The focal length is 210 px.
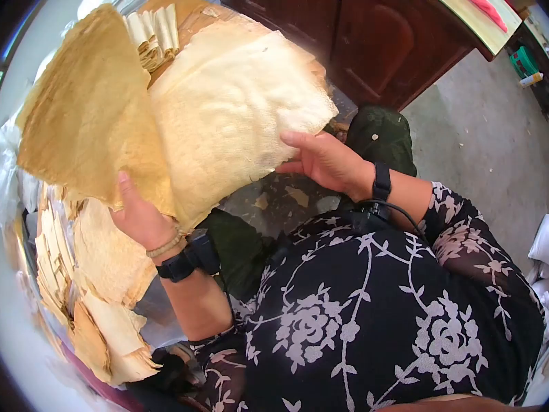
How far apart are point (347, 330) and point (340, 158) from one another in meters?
0.21

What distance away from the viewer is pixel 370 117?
0.35 metres

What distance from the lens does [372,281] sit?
19.7 cm

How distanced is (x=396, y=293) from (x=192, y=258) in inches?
11.18

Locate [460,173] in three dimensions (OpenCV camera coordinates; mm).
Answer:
(1002, -185, 800)

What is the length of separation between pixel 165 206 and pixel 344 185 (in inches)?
11.05

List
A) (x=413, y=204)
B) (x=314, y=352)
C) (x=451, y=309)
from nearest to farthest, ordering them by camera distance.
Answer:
(x=451, y=309) → (x=314, y=352) → (x=413, y=204)

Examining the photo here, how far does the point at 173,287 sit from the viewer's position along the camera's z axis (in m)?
0.28

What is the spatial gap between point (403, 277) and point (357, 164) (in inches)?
6.53

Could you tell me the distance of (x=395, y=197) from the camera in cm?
26.2

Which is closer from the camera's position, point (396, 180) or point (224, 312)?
point (396, 180)

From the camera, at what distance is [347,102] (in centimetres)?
75.3

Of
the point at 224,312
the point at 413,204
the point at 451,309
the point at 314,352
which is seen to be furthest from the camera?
the point at 224,312

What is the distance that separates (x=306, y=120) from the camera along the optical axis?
0.991 feet

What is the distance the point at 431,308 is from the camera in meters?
0.13

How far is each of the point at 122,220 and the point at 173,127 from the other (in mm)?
214

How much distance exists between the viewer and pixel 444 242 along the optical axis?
0.751 ft

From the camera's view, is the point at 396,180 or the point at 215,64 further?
the point at 215,64

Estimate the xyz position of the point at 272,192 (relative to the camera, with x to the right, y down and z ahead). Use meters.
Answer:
(-0.009, -0.055, 0.892)

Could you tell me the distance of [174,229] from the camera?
0.30 metres

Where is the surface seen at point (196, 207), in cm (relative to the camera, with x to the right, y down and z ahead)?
(-14.3, 0.3, 36.6)

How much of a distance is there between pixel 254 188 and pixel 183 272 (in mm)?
623
